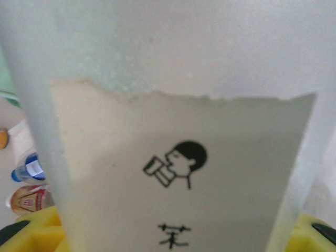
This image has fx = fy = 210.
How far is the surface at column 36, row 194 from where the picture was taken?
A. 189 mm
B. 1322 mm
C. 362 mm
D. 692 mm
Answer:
C.
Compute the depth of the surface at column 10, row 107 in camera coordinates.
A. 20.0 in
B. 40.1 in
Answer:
A.
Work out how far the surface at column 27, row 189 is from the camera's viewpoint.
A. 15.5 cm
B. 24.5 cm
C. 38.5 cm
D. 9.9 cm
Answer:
C.
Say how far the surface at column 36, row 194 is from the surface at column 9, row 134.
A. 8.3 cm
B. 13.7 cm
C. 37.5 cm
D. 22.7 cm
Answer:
D.
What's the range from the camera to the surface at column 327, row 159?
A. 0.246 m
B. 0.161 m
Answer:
A.
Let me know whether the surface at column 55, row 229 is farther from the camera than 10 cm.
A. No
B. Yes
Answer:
A.
